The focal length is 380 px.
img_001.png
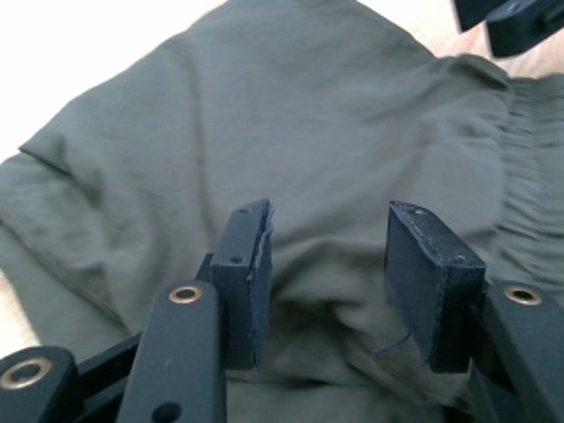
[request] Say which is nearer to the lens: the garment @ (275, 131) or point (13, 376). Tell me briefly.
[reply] Point (13, 376), it seems.
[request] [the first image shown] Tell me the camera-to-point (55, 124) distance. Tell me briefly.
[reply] 191 millimeters from the camera.
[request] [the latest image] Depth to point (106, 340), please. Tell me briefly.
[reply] It's 139 millimeters away.
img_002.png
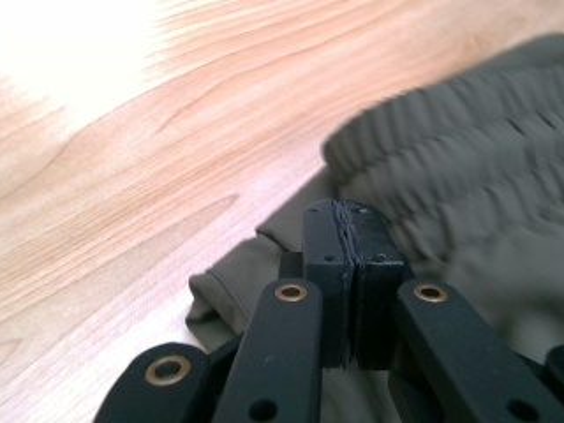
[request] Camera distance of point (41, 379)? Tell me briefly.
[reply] Somewhere near 129 millimeters.
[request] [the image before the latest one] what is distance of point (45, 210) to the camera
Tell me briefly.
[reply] It's roughly 170 millimeters from the lens.
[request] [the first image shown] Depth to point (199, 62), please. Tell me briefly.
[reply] Approximately 219 millimeters.
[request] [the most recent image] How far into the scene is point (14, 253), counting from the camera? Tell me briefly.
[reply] It's roughly 145 millimeters from the lens.
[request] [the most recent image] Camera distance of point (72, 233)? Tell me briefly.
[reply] 151 millimeters from the camera.
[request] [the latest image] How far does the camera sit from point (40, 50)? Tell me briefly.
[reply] 184 millimeters.
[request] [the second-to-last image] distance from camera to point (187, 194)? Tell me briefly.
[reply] Point (187, 194) sits about 177 millimeters away.
